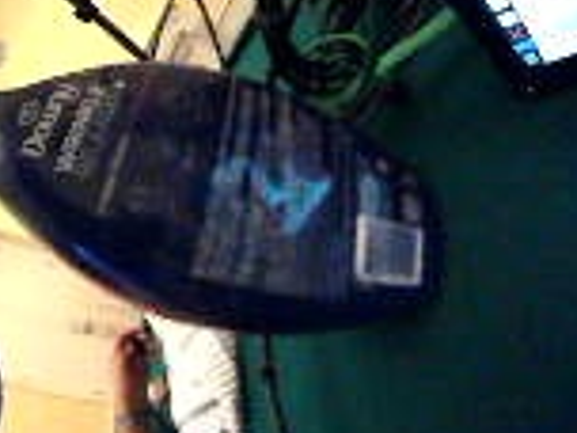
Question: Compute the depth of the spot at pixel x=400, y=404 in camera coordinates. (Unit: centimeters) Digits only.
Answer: 13.7

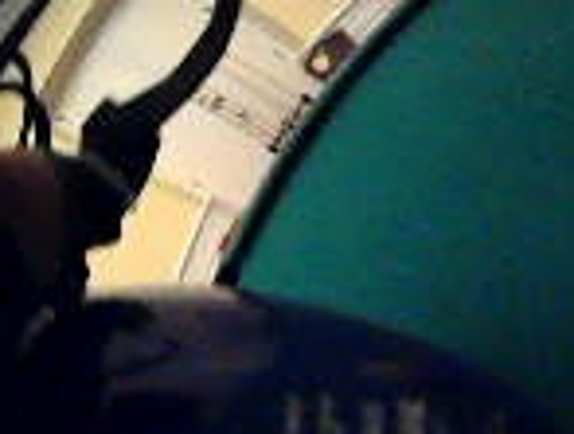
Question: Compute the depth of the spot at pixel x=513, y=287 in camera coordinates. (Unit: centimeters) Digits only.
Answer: 12.6

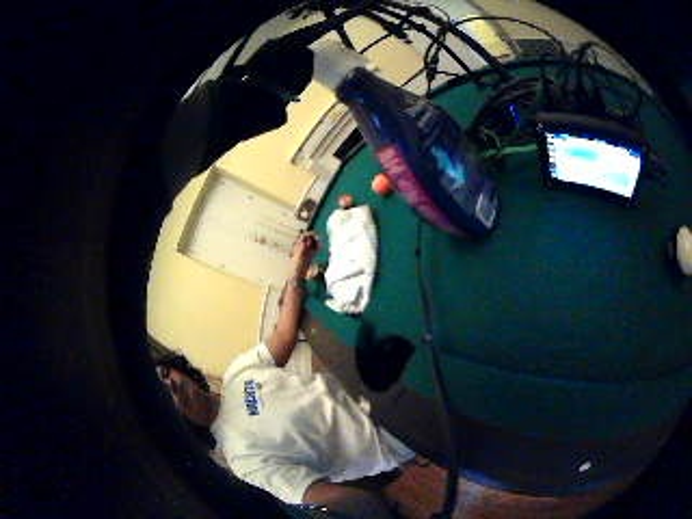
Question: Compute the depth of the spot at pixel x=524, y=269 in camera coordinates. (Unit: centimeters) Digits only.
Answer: 15.6

